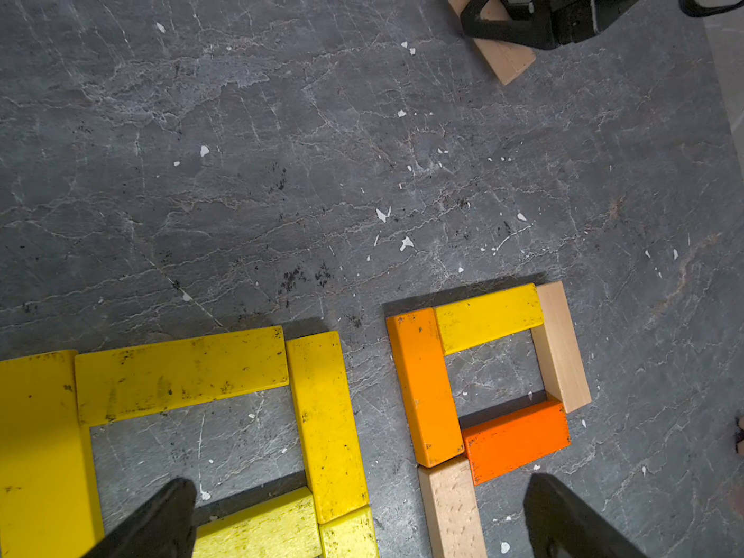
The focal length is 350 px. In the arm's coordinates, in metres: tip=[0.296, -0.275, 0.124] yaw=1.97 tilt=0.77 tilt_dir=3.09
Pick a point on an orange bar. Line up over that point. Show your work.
Orange bar: at (524, 435)
Going straight down, the gripper lands at: (285, 443)
Error right in the image ≈ 0.157 m
Error up in the image ≈ -0.002 m
Image right, in the arm's axes = (cos(yaw), sin(yaw)) = (cos(1.97), sin(1.97)) = (-0.389, 0.921)
Image up, in the arm's axes = (-sin(yaw), cos(yaw)) = (-0.921, -0.389)
Move = error right × image right + error up × image up = 0.157 × (-0.389, 0.921) + (-0.002) × (-0.921, -0.389) = (-0.059, 0.145) m
Target = tip + move = (0.296, -0.275) + (-0.059, 0.145) = (0.237, -0.130) m
Length of the move = √((-0.059)² + 0.145²) = 0.157 m
Already lined up (within 0.02 m)? 0.157 ≥ 0.02, so no
